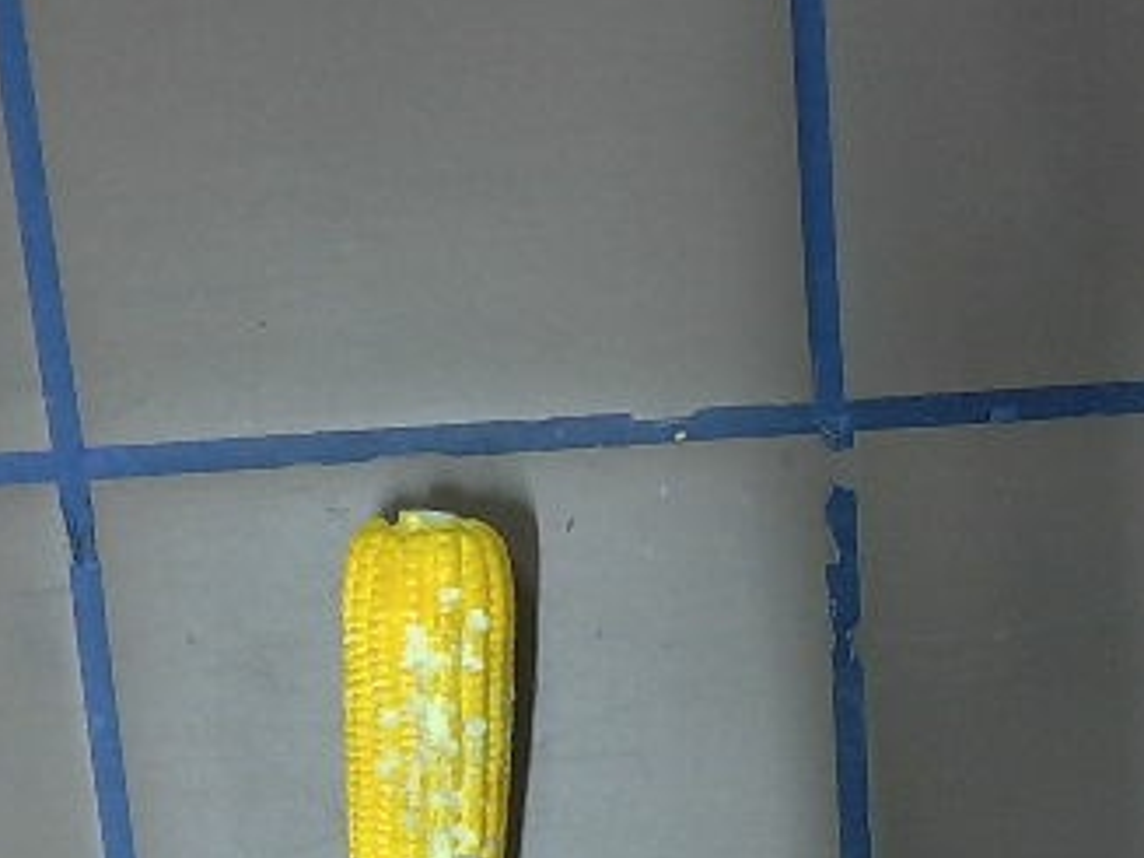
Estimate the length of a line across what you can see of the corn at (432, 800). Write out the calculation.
Real size ~ 4.7 cm
Edges: (348, 800), (505, 800)
Apparent size = 505 - 348 = 157 px
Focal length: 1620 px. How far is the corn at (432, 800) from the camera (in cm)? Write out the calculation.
Distance from the camera = focal length * real size / apparent size = 1620 * 4.7 / 157 = 48.5 cm
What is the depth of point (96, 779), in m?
0.53
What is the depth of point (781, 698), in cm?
52.0
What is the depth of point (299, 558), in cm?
51.3
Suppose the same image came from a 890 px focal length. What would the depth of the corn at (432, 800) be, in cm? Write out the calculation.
Distance from the camera = focal length * real size / apparent size = 890 * 4.7 / 157 = 26.6 cm
